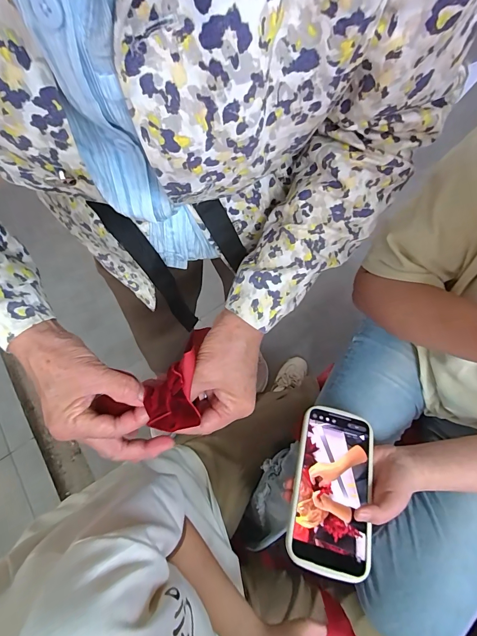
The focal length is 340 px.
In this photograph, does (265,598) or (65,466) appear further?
(65,466)

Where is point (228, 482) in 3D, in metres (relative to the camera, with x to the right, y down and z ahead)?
(-0.017, 0.273, 0.559)

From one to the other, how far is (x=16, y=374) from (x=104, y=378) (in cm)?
130.2

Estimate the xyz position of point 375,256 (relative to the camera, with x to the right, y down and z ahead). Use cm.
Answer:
(16.1, -7.2, 39.6)

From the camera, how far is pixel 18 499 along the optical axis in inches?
45.81

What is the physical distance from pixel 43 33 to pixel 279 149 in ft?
0.502

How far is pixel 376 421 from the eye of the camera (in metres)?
0.454

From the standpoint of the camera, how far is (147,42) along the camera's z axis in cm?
15.3

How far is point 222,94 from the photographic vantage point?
0.566 ft

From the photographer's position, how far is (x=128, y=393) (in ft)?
0.888

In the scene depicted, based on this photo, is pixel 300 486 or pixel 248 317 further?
pixel 300 486

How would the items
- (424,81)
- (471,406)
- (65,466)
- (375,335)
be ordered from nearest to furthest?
(424,81), (471,406), (375,335), (65,466)

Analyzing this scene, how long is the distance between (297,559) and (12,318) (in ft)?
1.128

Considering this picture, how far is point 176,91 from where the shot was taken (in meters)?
0.171

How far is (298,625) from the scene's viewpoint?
0.366 metres

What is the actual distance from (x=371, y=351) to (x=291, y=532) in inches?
11.54

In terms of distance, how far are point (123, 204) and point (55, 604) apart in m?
0.265

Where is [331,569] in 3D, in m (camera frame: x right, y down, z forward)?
(0.091, 0.245, 0.329)

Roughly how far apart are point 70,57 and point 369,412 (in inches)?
18.50

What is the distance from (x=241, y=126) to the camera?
19.2 cm

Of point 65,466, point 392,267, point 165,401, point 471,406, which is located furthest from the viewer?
point 65,466

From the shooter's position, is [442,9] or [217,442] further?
[217,442]

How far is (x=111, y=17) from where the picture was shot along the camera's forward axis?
13.4cm
